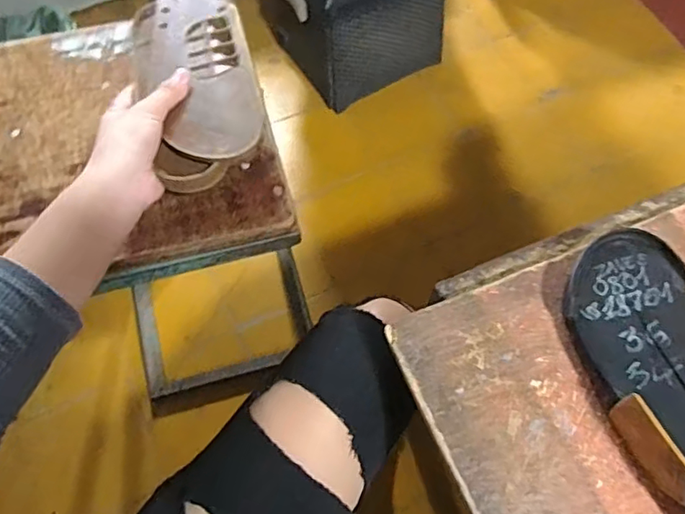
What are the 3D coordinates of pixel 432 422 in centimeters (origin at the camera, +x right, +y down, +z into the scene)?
(6.9, 12.7, 42.1)

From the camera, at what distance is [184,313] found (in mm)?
1049

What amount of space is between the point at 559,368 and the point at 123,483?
31.16 inches

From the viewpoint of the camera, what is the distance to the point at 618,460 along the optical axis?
401 mm

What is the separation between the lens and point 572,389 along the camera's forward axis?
16.76 inches

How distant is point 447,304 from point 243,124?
22.9 cm

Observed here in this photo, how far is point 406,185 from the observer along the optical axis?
46.13 inches

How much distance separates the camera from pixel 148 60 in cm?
54.2

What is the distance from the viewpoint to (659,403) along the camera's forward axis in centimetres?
38.9

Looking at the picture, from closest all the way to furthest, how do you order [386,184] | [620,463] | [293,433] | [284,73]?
[620,463], [293,433], [386,184], [284,73]

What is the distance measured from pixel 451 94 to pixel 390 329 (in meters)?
0.92

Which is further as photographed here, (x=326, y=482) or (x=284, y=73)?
(x=284, y=73)

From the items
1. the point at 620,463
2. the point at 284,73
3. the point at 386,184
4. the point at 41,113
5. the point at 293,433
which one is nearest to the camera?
the point at 620,463

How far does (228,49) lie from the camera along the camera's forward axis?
0.53m

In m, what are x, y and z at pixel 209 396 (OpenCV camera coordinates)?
(-0.232, 0.246, 0.984)

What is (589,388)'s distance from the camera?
16.75 inches

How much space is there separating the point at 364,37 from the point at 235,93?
71.2cm

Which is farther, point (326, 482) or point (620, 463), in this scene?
point (326, 482)

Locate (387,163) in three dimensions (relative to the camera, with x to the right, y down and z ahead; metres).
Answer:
(0.096, -0.199, 1.206)

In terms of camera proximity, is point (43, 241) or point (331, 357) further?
point (331, 357)

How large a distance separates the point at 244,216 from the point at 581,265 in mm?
305

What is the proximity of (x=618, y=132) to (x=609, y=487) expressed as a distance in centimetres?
101.4

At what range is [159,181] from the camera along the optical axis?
1.580 feet
